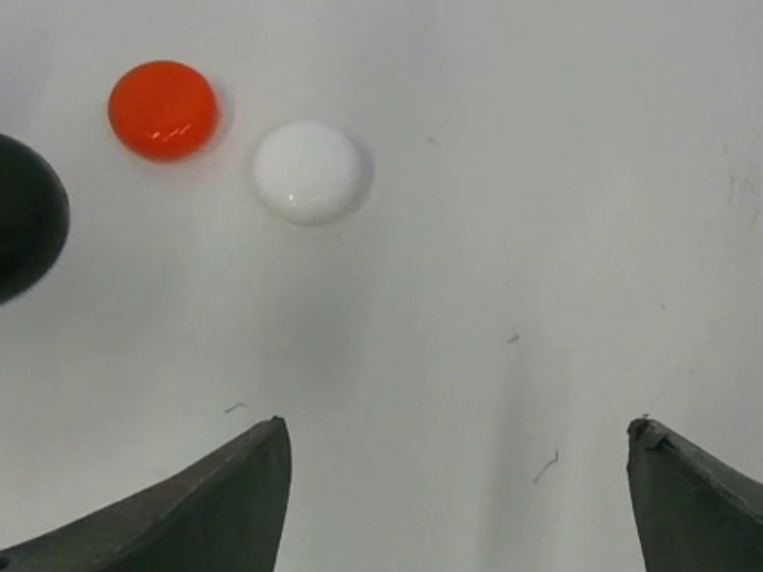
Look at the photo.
How far away along the pointing direction is the orange-red disc at <162, 106> from the gripper fingertips?
212 mm.

Please report the distance between the lens and the white disc at <311, 173>.
320 mm.

Would you say the orange-red disc at <162, 106> is left or right of the gripper?
Left.

Which way must you shift to be aligned with the white disc at <311, 173>: left or right?
Left.

